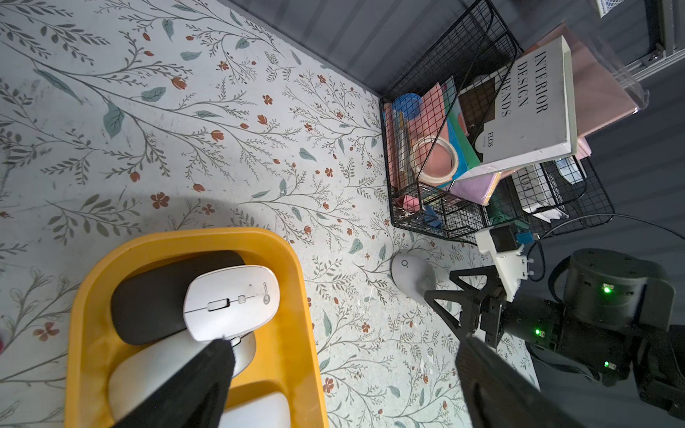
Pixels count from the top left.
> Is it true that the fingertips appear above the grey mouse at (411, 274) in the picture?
nope
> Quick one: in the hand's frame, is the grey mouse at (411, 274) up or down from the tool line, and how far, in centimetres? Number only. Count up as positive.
-18.0
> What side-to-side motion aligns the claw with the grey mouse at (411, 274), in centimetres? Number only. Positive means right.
+11.8
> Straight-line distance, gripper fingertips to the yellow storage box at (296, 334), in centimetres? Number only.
17.2
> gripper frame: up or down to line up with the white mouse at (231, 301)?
down
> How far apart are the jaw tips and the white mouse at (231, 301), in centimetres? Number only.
15.3
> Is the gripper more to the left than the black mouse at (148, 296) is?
nope
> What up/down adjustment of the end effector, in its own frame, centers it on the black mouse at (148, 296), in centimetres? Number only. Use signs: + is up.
-6.6
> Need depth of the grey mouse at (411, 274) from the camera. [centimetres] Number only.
40.6
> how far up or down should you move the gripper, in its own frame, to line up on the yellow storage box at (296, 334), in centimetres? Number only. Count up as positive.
-12.7
